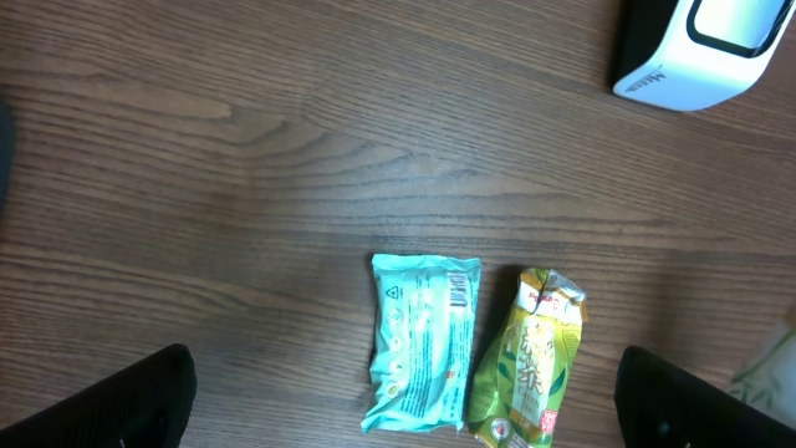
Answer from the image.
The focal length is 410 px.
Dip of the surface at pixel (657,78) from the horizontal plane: 83°
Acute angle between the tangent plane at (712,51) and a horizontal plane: 19°
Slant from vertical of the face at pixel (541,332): 79°
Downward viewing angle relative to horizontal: 79°
